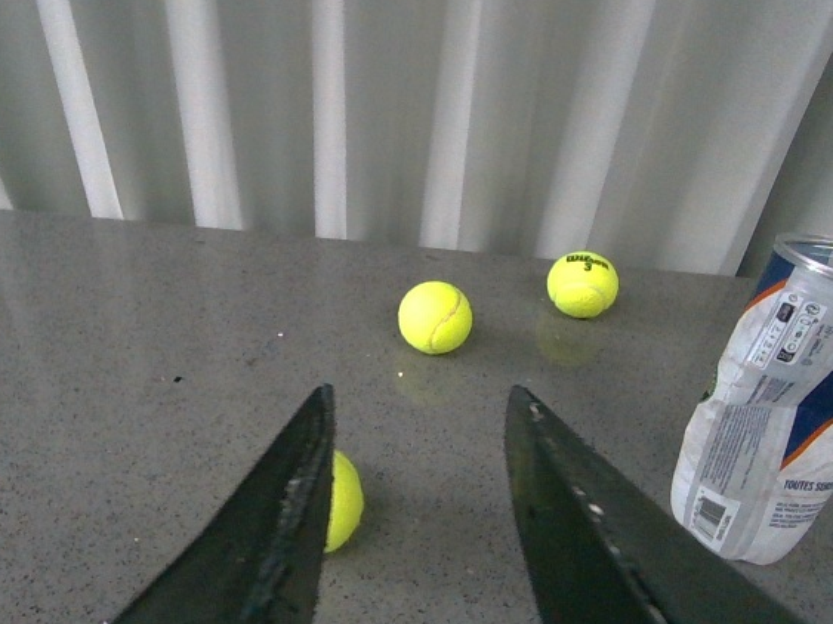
How far is the can at (x=759, y=426) from the end of the gripper fingers, in centimeters? Roughly is fine. Just the number.

31

